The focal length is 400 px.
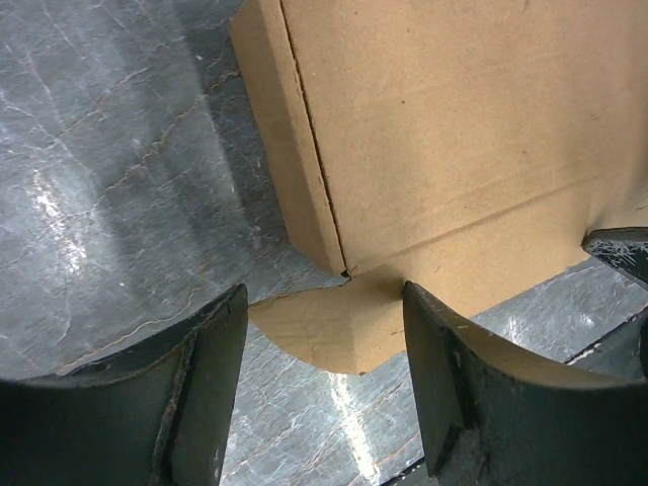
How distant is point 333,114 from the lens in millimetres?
120

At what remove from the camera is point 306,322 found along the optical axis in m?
0.154

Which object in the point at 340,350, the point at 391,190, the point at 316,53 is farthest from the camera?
the point at 340,350

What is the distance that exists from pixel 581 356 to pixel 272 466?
0.808ft

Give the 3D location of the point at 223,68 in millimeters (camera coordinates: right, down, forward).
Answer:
(-41, -68, 152)

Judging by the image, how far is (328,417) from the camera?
8.41 inches

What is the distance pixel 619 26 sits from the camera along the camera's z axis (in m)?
0.162

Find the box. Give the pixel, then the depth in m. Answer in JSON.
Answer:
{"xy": [444, 131], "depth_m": 0.137}

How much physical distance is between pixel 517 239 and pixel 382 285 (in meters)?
0.067

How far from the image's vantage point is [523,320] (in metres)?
0.264

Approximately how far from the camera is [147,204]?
0.499 ft

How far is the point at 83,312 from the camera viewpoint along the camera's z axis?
0.151m

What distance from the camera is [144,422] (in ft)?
0.221

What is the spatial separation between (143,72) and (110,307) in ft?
0.295

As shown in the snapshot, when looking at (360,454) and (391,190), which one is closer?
(391,190)

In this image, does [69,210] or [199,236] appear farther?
[199,236]

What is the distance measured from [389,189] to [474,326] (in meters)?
0.053

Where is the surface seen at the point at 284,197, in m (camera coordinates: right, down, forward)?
(-0.019, -0.018, 0.159)
